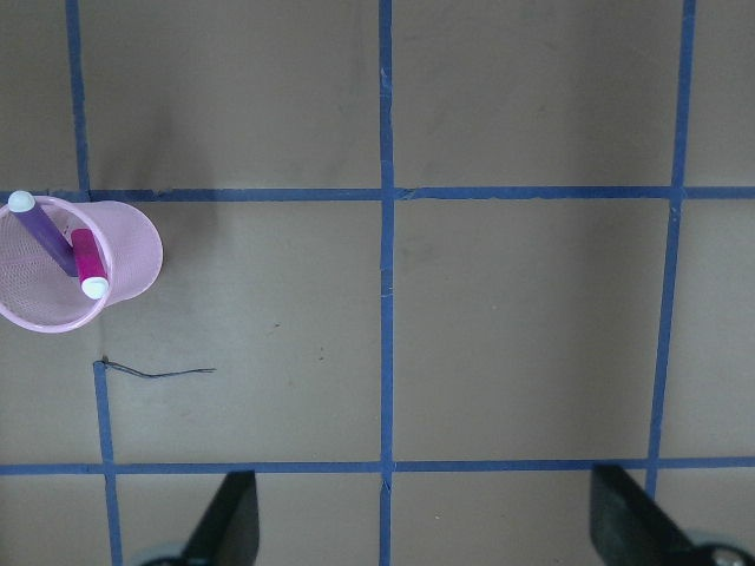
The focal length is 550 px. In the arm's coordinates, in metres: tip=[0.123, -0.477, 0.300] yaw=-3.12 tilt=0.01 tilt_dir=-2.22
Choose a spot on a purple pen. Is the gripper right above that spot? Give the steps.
Purple pen: pixel (21, 203)
Going straight down, the gripper lands at: (391, 315)
Gap right in the picture ≈ -0.228 m
Gap up in the picture ≈ 0.095 m
Picture right, in the arm's axes = (cos(yaw), sin(yaw)) = (cos(-3.12), sin(-3.12)) = (-1.000, -0.022)
Picture up, in the arm's axes = (-sin(yaw), cos(yaw)) = (0.022, -1.000)
Move = gap right · picture right + gap up · picture up = -0.228 · (-1.000, -0.022) + 0.095 · (0.022, -1.000) = (0.230, -0.090) m
Goal = tip + move = (0.123, -0.477) + (0.230, -0.090) = (0.353, -0.567) m
Distance to move = √(0.230² + (-0.090)²) = 0.247 m
Lined up (within 0.02 m)? 0.247 ≥ 0.02, so no
